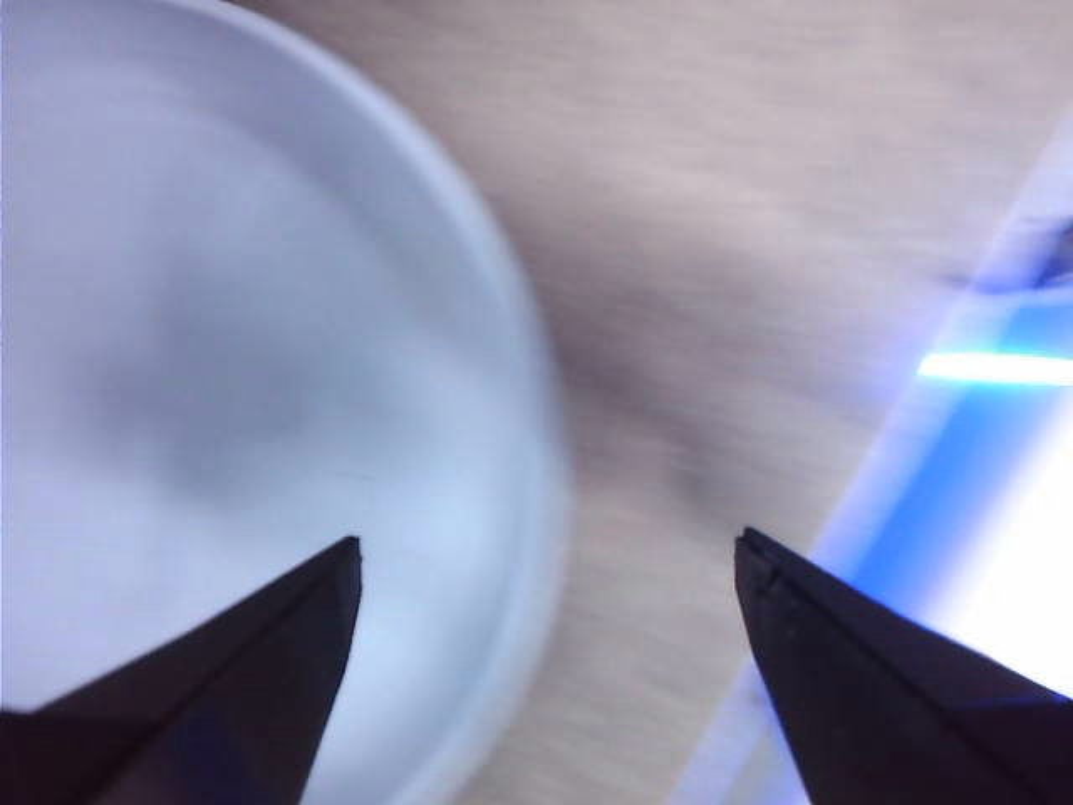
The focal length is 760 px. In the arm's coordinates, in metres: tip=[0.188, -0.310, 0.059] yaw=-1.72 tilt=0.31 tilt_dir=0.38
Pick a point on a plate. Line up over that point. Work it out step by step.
Plate: at (274, 342)
Going straight down, the gripper lands at: (588, 517)
Offset right in the picture ≈ -0.069 m
Offset up in the picture ≈ 0.039 m
Picture right, in the arm's axes = (cos(yaw), sin(yaw)) = (cos(-1.72), sin(-1.72)) = (-0.149, -0.989)
Picture up, in the arm's axes = (-sin(yaw), cos(yaw)) = (0.989, -0.149)
Move = offset right · picture right + offset up · picture up = -0.069 · (-0.149, -0.989) + 0.039 · (0.989, -0.149) = (0.049, 0.062) m
Goal = tip + move = (0.188, -0.310) + (0.049, 0.062) = (0.237, -0.248) m
Length of the move = √(0.049² + 0.062²) = 0.079 m
Lined up before the move (within 0.02 m)? 0.079 ≥ 0.02, so no
